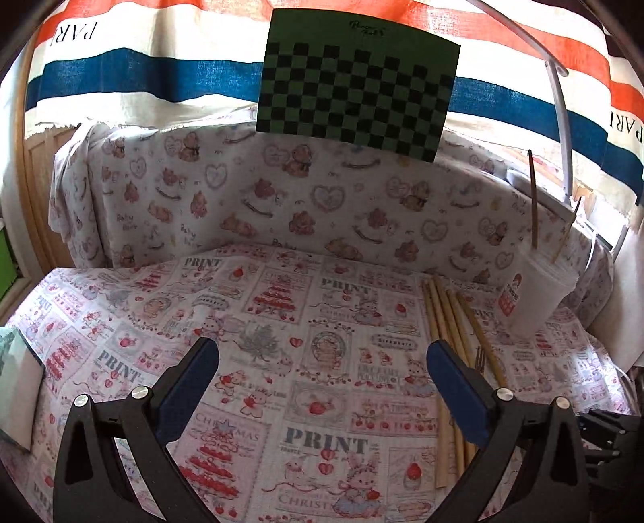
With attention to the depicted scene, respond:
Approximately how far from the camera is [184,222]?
28.0 cm

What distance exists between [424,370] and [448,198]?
0.184 metres

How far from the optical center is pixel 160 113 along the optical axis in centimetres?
20.7

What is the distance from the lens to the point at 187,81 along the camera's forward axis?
200mm

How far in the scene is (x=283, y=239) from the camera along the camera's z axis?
0.952 feet

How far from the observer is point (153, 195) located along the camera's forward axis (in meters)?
0.264

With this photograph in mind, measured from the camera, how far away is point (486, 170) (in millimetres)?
305

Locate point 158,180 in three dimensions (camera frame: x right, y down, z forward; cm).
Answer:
(-20.6, -11.2, 25.1)

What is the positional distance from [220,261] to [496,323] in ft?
1.114

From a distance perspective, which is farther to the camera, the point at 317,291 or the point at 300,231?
the point at 300,231

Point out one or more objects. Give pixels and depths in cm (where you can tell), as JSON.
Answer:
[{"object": "chopsticks", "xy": [447, 318], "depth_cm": 23.5}, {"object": "pale box", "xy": [16, 382]}, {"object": "green checkered board", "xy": [354, 93], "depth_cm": 17.2}]

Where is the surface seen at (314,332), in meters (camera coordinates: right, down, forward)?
(-0.005, 0.054, 0.203)

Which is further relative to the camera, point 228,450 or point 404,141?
point 404,141

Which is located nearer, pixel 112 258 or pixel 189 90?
pixel 189 90

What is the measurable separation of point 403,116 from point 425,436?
0.258 m

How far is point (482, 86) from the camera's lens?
23.3 cm

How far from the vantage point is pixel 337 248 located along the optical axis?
0.293 meters

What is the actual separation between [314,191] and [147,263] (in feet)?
0.916
